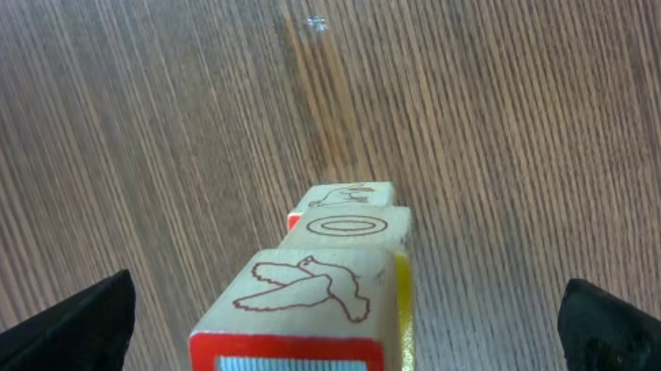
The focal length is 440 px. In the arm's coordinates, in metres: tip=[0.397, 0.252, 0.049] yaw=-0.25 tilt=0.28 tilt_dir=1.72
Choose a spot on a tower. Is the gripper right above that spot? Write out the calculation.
Tower: at (325, 269)
Spot straight below the gripper: (365, 210)
Error right in the image ≈ -0.002 m
Error up in the image ≈ 0.013 m (as if seen from straight overhead; perspective puts the point's pixel below the landing spot)
Image right, in the arm's axes = (cos(yaw), sin(yaw)) = (cos(-0.25), sin(-0.25)) = (0.969, -0.247)
Image up, in the arm's axes = (-sin(yaw), cos(yaw)) = (0.247, 0.969)
Move = error right × image right + error up × image up = -0.002 × (0.969, -0.247) + 0.013 × (0.247, 0.969) = (0.001, 0.013) m
Target = tip + move = (0.397, 0.252) + (0.001, 0.013) = (0.398, 0.265) m
Length of the move = √(0.001² + 0.013²) = 0.013 m
Lined up (within 0.02 m)? 0.013 < 0.02, so yes
